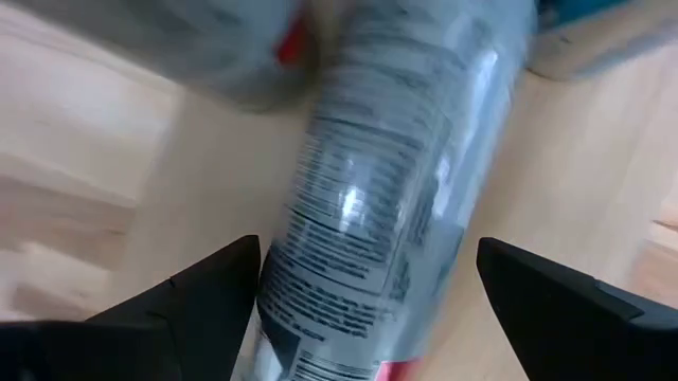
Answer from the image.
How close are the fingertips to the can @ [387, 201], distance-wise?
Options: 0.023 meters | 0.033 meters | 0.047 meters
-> 0.033 meters
